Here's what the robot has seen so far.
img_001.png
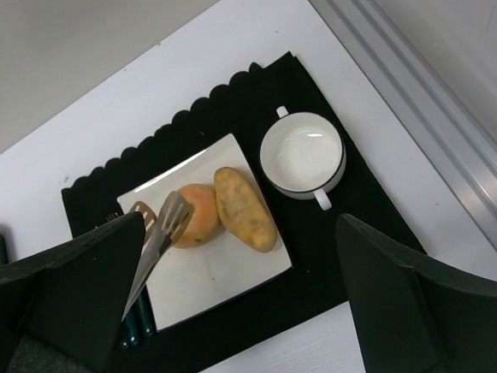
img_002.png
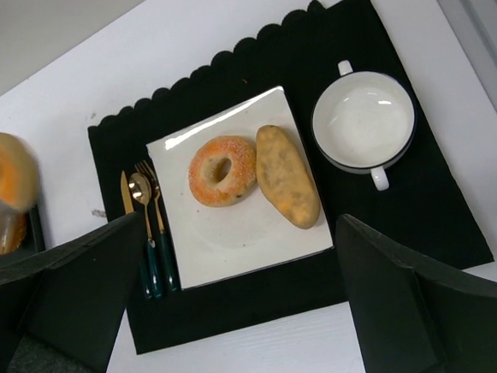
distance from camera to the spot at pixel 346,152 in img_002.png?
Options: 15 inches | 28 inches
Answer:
15 inches
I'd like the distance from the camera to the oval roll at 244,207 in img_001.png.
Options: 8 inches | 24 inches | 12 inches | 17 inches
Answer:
17 inches
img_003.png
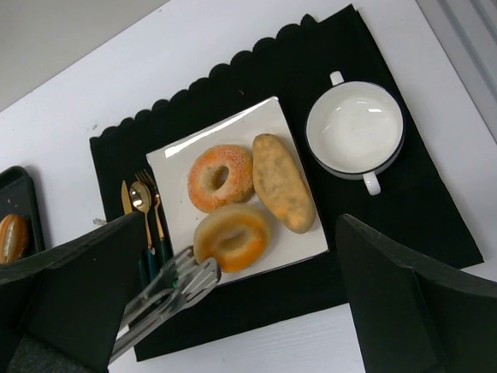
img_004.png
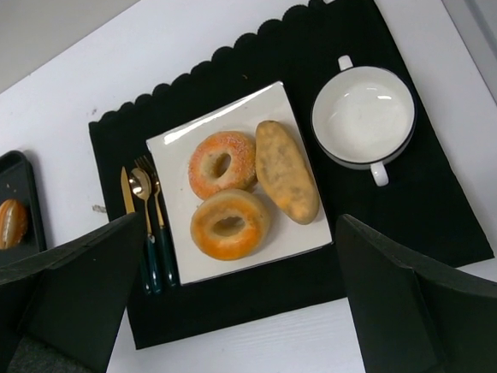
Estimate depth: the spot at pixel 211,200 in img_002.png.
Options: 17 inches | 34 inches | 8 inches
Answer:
17 inches
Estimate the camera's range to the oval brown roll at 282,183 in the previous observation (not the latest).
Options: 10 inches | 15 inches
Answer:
15 inches
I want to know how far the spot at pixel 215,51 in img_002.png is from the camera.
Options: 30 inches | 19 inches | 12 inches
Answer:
19 inches
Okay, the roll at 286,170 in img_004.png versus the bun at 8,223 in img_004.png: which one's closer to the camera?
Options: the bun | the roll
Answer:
the roll
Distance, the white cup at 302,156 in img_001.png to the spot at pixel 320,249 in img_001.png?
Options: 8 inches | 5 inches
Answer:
5 inches
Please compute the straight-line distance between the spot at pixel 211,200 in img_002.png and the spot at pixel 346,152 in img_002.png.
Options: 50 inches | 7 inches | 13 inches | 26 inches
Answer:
7 inches
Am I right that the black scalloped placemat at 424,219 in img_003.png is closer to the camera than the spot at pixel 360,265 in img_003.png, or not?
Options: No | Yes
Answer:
No
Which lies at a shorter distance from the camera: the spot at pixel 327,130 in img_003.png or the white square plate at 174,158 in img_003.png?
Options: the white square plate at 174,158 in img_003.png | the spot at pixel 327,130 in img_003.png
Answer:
the spot at pixel 327,130 in img_003.png
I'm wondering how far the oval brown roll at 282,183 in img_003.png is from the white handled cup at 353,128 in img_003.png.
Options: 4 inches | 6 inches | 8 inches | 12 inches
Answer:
4 inches
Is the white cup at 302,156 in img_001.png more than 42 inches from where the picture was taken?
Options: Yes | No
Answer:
No
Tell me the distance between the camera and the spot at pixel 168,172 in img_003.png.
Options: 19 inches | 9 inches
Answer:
19 inches
